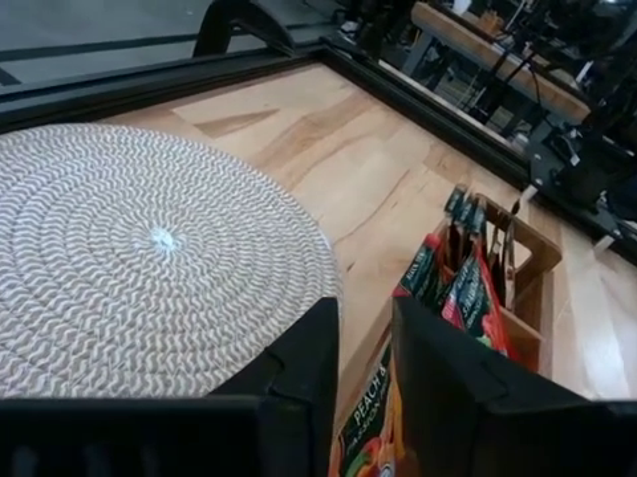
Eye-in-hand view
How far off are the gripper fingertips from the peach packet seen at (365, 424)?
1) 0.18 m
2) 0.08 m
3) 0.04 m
3)

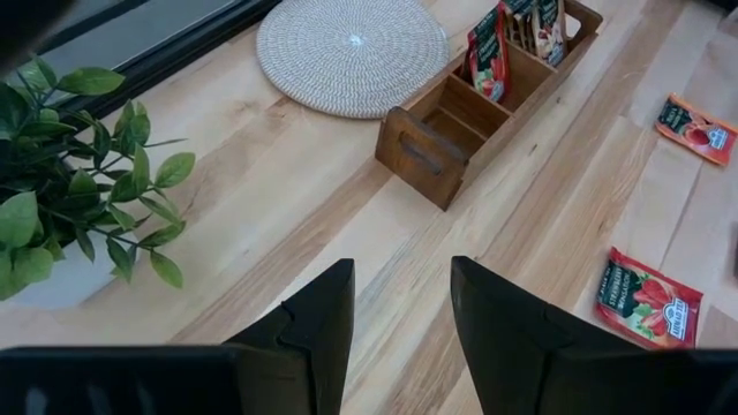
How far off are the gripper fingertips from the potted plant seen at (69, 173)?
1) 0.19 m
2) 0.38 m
1)

